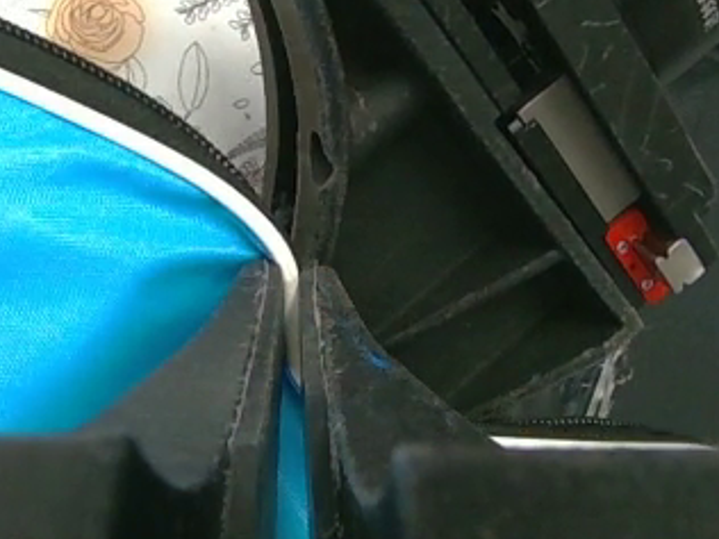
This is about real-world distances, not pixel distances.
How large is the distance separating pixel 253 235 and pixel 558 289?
6.3cm

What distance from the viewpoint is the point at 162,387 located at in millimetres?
94

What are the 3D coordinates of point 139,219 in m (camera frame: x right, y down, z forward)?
(-0.034, -0.008, 0.135)

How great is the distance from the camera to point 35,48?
126 millimetres

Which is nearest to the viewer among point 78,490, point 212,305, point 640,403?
point 78,490

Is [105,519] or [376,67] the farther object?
[376,67]

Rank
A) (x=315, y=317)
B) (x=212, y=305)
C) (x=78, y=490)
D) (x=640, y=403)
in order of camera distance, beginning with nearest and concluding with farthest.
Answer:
1. (x=78, y=490)
2. (x=315, y=317)
3. (x=212, y=305)
4. (x=640, y=403)

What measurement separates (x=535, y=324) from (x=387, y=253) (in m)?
0.034

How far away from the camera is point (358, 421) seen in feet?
0.282

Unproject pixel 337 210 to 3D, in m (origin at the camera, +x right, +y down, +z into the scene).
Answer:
(-0.004, -0.010, 0.145)

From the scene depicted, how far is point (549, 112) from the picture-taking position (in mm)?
140

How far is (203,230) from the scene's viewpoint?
137 mm

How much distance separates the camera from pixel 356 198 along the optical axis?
151 mm

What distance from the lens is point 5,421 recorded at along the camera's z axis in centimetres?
14.4

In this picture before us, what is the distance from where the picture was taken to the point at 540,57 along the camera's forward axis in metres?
0.138

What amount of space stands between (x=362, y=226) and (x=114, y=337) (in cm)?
4.5

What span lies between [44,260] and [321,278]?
1.70 inches

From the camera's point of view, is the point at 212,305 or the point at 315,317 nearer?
the point at 315,317

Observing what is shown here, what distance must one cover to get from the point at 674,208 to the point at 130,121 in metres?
0.089

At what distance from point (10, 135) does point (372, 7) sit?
5.8cm

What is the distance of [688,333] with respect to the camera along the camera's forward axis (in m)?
0.295

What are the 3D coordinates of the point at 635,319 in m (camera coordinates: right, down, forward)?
(0.049, 0.009, 0.164)
